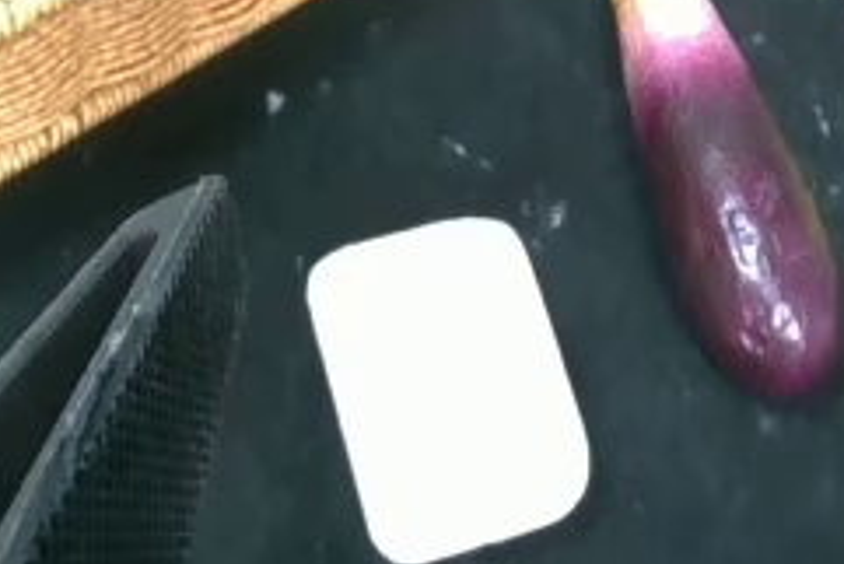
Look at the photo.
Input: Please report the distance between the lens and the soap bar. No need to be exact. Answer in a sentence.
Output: The soap bar appears at a camera distance of 29cm.
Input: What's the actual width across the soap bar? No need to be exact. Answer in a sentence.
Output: The breadth of the soap bar is about 6cm.
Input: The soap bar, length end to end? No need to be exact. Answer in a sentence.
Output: In the real world, the longest dimension of the soap bar is about 9cm.
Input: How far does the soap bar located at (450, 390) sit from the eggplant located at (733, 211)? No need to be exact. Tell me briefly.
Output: Straight-line distance, the eggplant to the soap bar: 9cm.
